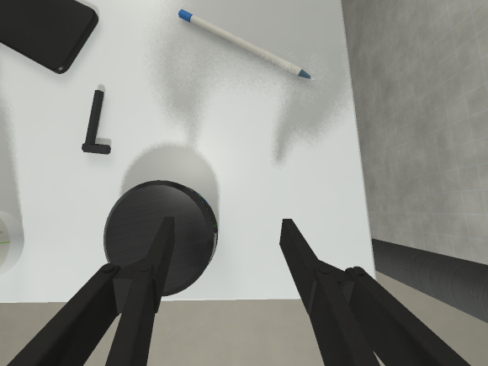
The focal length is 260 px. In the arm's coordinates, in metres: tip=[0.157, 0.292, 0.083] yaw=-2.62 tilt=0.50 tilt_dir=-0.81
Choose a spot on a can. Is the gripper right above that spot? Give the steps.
Can: at (145, 220)
Where the gripper would land: (233, 225)
Error right in the picture ~ -0.063 m
Error up in the picture ~ 0.004 m
Picture right, in the arm's axes = (cos(yaw), sin(yaw)) = (cos(-2.62), sin(-2.62)) = (-0.867, -0.498)
Picture up, in the arm's axes = (-sin(yaw), cos(yaw)) = (0.498, -0.867)
Move = error right * picture right + error up * picture up = -0.063 * (-0.867, -0.498) + 0.004 * (0.498, -0.867) = (0.057, 0.028) m
Goal = tip + move = (0.157, 0.292) + (0.057, 0.028) = (0.214, 0.320) m
Distance to move = sqrt(0.057**2 + 0.028**2) = 0.064 m
Lined up (within 0.02 m)? 0.064 >= 0.02, so no
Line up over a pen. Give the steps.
Pen: at (244, 45)
Where the gripper would land: (233, 225)
Error right in the picture ~ 0.010 m
Error up in the picture ~ 0.159 m
Picture right, in the arm's axes = (cos(yaw), sin(yaw)) = (cos(-2.62), sin(-2.62)) = (-0.867, -0.498)
Picture up, in the arm's axes = (-sin(yaw), cos(yaw)) = (0.498, -0.867)
Move = error right * picture right + error up * picture up = 0.010 * (-0.867, -0.498) + 0.159 * (0.498, -0.867) = (0.071, -0.143) m
Goal = tip + move = (0.157, 0.292) + (0.071, -0.143) = (0.228, 0.149) m
Distance to move = sqrt(0.071**2 + (-0.143)**2) = 0.160 m
Already lined up (within 0.02 m)? 0.160 >= 0.02, so no
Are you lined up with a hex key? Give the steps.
Hex key: at (93, 127)
Where the gripper would land: (233, 225)
Error right in the picture ~ -0.129 m
Error up in the picture ~ 0.085 m
Picture right, in the arm's axes = (cos(yaw), sin(yaw)) = (cos(-2.62), sin(-2.62)) = (-0.867, -0.498)
Picture up, in the arm's axes = (-sin(yaw), cos(yaw)) = (0.498, -0.867)
Move = error right * picture right + error up * picture up = -0.129 * (-0.867, -0.498) + 0.085 * (0.498, -0.867) = (0.154, -0.009) m
Goal = tip + move = (0.157, 0.292) + (0.154, -0.009) = (0.311, 0.283) m
Distance to move = sqrt(0.154**2 + (-0.009)**2) = 0.154 m
Lined up (within 0.02 m)? 0.154 >= 0.02, so no
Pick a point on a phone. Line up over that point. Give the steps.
Phone: at (27, 18)
Where the gripper would land: (233, 225)
Error right in the picture ~ -0.207 m
Error up in the picture ~ 0.200 m
Picture right, in the arm's axes = (cos(yaw), sin(yaw)) = (cos(-2.62), sin(-2.62)) = (-0.867, -0.498)
Picture up, in the arm's axes = (-sin(yaw), cos(yaw)) = (0.498, -0.867)
Move = error right * picture right + error up * picture up = -0.207 * (-0.867, -0.498) + 0.200 * (0.498, -0.867) = (0.279, -0.070) m
Goal = tip + move = (0.157, 0.292) + (0.279, -0.070) = (0.436, 0.222) m
Distance to move = sqrt(0.279**2 + (-0.070)**2) = 0.288 m
Already lined up (within 0.02 m)? 0.288 >= 0.02, so no
